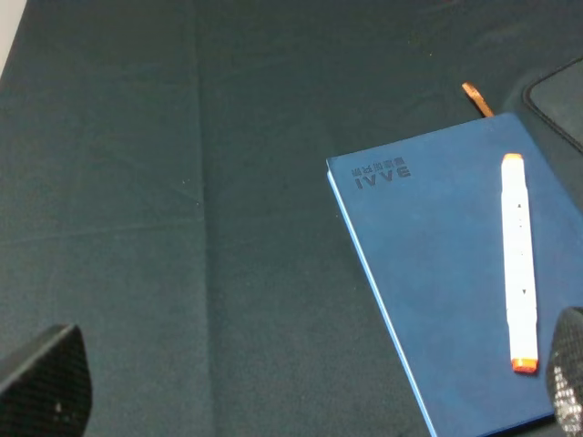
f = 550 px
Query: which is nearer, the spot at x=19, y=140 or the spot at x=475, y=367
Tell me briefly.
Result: Pretty sure it's the spot at x=475, y=367.
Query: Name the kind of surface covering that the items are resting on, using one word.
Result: Cloth
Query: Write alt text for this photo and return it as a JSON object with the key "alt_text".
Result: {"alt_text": "A white marker with orange ends on a blue notebook, seen from above on a dark cloth"}
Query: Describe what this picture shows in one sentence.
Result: A white marker with orange ends lies on a blue notebook, which rests on a dark cloth-covered surface with gripper fingers visible at the lower edges.
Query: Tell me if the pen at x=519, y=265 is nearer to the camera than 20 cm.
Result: No
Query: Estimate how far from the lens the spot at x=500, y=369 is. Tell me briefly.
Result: Estimated at 34 cm.
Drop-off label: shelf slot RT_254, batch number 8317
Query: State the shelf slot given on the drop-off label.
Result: The shelf slot is RT_254.
